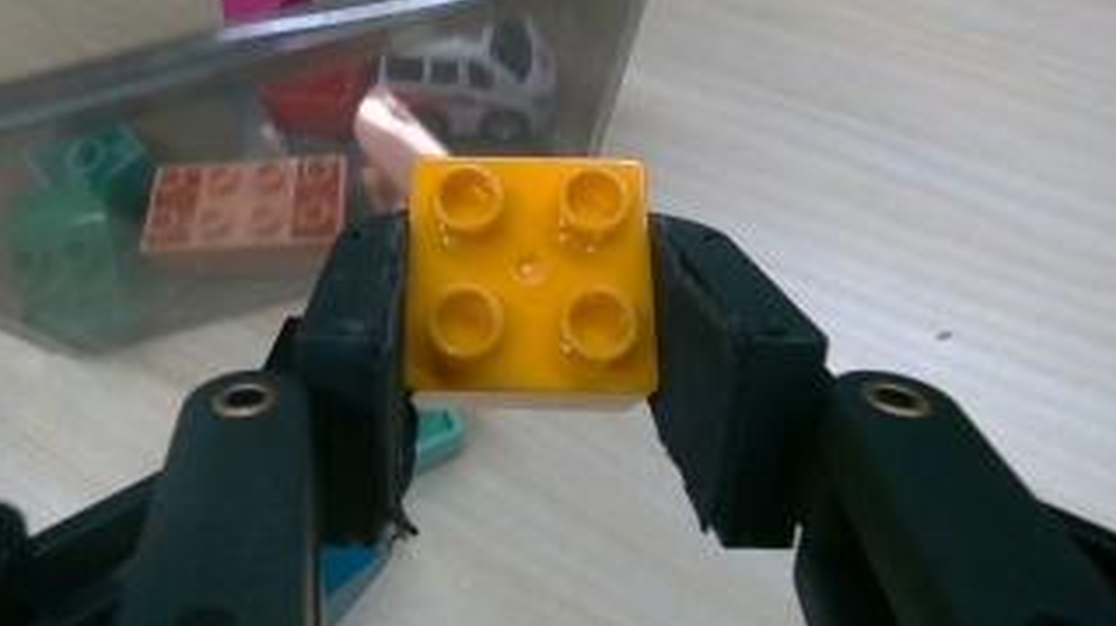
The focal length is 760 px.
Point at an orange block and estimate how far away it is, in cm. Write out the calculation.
Pixel: (243, 215)
Opposite edges: (148, 215), (341, 215)
Size in the image = 341 - 148 = 193 px
Real size ≈ 4.9 cm
Depth = focal length × real size / size in the image = 760 × 4.9 / 193 = 19.3 cm
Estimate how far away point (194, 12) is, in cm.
32.3
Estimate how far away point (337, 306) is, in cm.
7.8
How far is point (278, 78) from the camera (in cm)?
13.7
